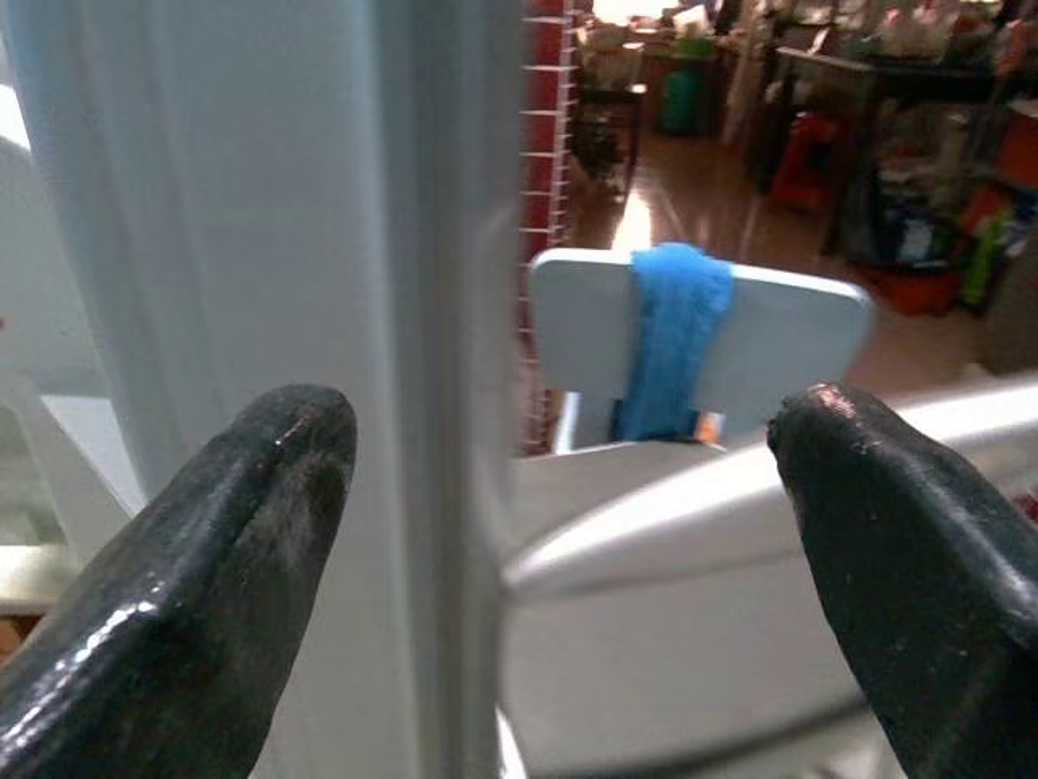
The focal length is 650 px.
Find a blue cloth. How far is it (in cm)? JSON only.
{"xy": [673, 333], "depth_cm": 74.9}
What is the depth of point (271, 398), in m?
0.087
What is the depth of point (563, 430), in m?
0.887
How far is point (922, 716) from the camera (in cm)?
6.8
